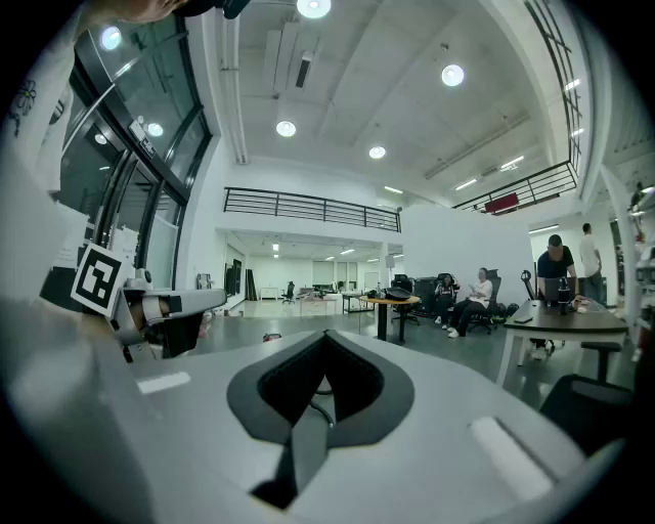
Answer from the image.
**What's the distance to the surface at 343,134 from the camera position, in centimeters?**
432.7cm.

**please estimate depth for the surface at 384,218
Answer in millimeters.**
5516mm.

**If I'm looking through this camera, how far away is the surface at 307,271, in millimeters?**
7855mm.

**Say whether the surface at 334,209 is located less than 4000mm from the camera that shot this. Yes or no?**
No.

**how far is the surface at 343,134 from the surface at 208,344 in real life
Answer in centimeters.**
634.6cm.

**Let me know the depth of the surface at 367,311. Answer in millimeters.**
4576mm.

